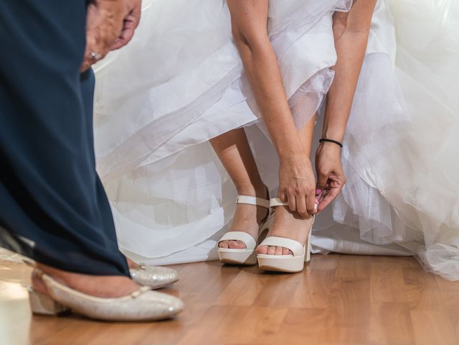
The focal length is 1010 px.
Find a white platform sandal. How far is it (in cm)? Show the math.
Pixel: (285, 243)
Endpoints: (285, 272), (286, 203)
Apparent size = √((286 − 285)² + (272 − 203)²) = 69 px
Actual size ≈ 13.6 cm
Depth = focal length × actual size ÷ apparent size = 1010 × 13.6 ÷ 69 = 199.1 cm
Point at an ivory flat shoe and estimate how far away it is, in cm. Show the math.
Pixel: (103, 306)
Endpoints: (30, 297), (182, 309)
Apparent size = √((182 − 30)² + (309 − 297)²) = 152 px
Actual size ≈ 24.9 cm
Depth = focal length × actual size ÷ apparent size = 1010 × 24.9 ÷ 152 = 165.5 cm
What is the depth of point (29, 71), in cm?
156.5
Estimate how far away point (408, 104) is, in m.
2.083
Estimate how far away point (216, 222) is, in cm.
222.2
